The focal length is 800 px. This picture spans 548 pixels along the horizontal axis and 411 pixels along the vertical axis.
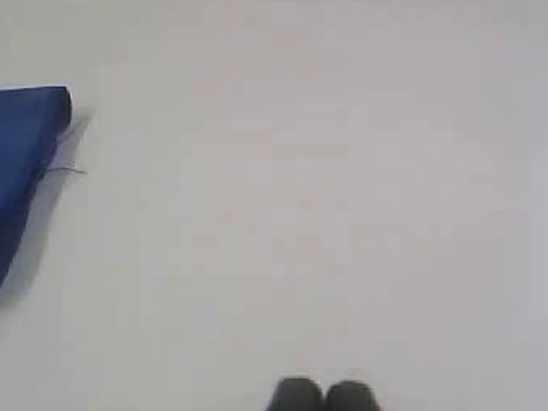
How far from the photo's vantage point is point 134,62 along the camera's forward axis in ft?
1.908

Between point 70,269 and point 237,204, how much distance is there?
0.094 metres

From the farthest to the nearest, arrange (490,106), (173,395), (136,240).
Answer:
(490,106) → (136,240) → (173,395)

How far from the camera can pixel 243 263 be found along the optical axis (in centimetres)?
39.5

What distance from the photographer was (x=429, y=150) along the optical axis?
1.569 feet

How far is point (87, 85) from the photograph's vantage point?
0.553m

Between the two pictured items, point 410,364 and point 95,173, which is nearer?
point 410,364

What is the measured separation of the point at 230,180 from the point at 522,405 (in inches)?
8.20

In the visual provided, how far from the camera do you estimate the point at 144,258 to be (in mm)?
400

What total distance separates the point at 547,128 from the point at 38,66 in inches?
13.70

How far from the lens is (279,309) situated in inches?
14.44

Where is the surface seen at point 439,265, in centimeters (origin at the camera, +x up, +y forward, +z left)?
(-2.9, 39.0, -8.1)

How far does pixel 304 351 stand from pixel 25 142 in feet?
0.691

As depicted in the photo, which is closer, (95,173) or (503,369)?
(503,369)

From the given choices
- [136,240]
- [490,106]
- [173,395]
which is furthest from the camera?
[490,106]

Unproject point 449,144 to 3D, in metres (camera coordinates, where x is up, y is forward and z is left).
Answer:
(0.037, 0.485, -0.107)

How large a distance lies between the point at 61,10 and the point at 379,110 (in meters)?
0.294

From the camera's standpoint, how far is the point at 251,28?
633 millimetres

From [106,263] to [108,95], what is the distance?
178mm

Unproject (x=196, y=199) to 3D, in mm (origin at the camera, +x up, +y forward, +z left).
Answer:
(3, 441, 42)

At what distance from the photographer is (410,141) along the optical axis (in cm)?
48.7

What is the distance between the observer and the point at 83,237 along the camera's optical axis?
1.359ft

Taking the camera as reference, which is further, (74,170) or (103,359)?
(74,170)
